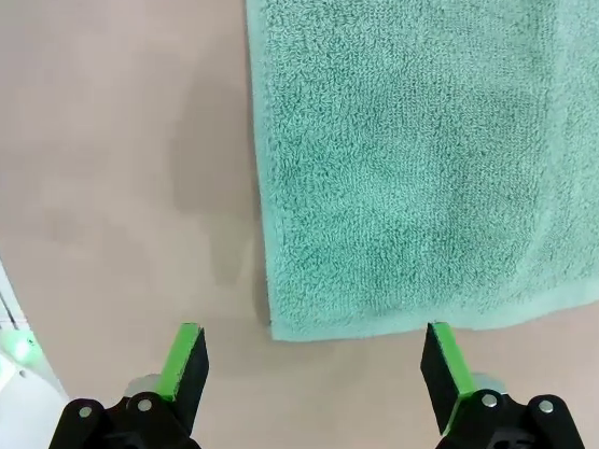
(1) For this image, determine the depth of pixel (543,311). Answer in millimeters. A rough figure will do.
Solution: 180 mm
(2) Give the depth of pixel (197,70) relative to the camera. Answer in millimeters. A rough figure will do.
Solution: 130 mm
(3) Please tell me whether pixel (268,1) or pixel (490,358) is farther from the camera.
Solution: Pixel (490,358)
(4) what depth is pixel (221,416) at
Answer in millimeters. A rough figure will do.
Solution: 204 mm
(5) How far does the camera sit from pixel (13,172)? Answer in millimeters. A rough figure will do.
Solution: 141 mm
